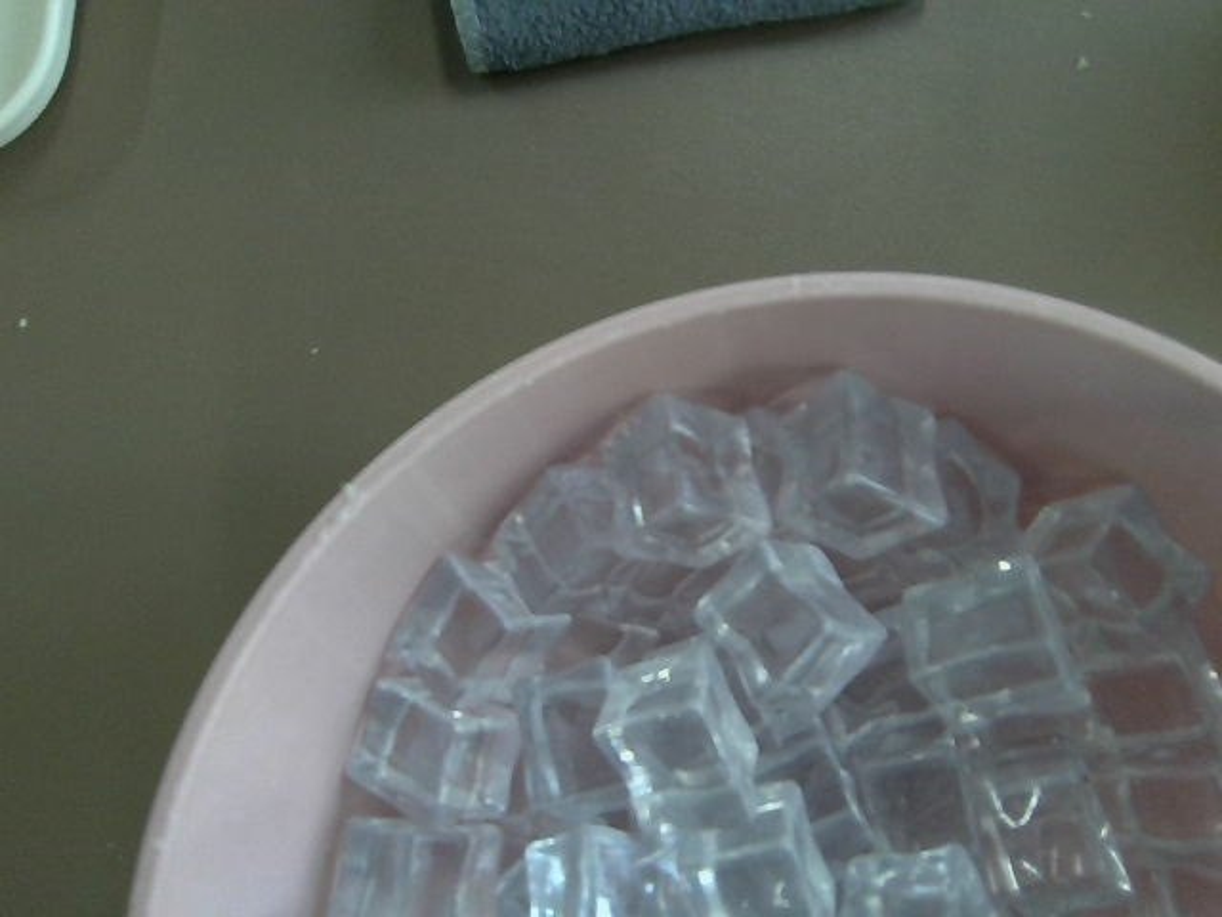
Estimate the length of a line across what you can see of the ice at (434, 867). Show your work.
Real size ≈ 2.9 cm
Edge pixels: (338, 867), (495, 867)
Size in pixels = 495 − 338 = 157 px
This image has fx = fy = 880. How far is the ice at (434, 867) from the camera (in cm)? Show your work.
Depth = focal length × real size ÷ size in pixels = 880 × 2.9 ÷ 157 = 16.3 cm
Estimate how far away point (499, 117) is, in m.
0.229
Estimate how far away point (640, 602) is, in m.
0.160
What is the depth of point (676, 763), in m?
0.157
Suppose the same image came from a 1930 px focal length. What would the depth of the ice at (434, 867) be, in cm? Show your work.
Depth = focal length × real size ÷ size in pixels = 1930 × 2.9 ÷ 157 = 35.6 cm
